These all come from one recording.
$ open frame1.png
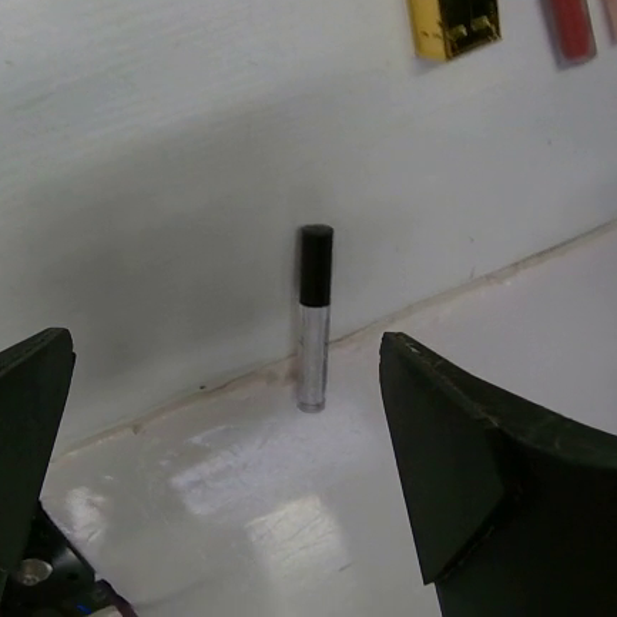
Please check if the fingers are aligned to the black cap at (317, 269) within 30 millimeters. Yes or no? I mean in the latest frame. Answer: no
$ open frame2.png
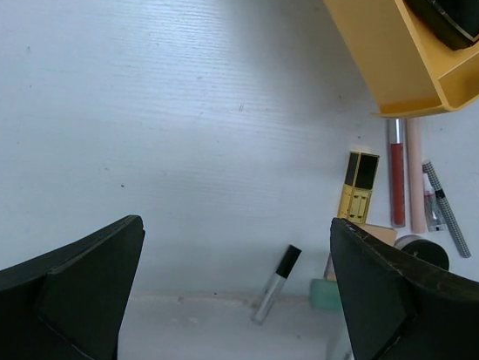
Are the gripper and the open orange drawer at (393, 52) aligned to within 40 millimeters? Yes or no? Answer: no
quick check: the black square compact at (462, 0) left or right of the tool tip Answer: right
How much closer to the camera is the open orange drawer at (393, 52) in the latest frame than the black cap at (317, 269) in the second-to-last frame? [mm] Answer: 39
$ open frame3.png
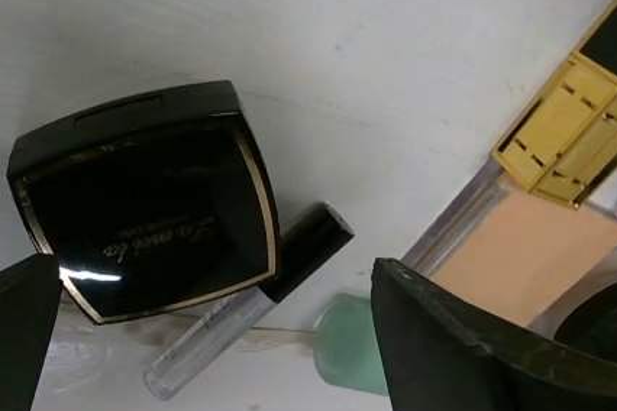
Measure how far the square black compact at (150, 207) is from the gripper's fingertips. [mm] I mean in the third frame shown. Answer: 23
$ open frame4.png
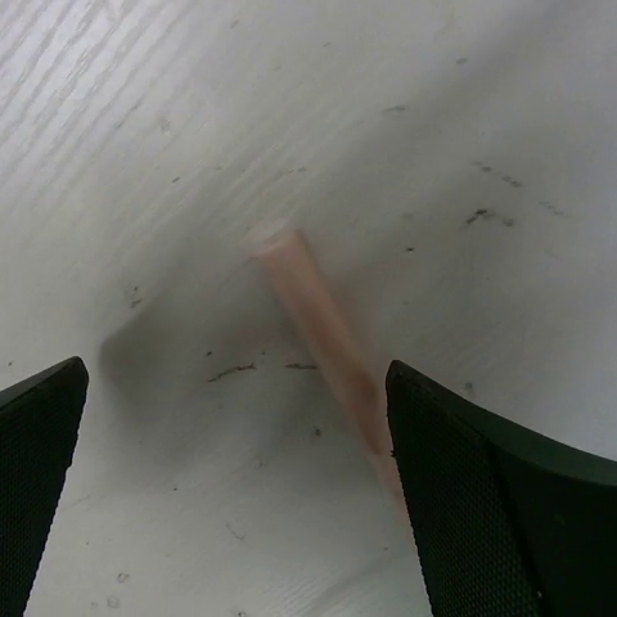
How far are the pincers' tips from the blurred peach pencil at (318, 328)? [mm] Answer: 29
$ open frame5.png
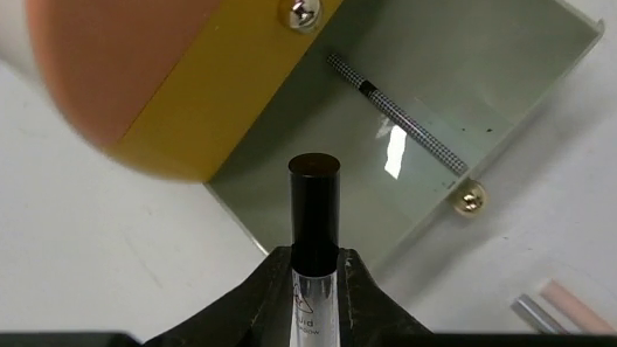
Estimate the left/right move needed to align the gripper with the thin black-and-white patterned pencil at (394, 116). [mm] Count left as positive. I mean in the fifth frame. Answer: -49
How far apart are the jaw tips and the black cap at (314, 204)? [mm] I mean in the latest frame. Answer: 28
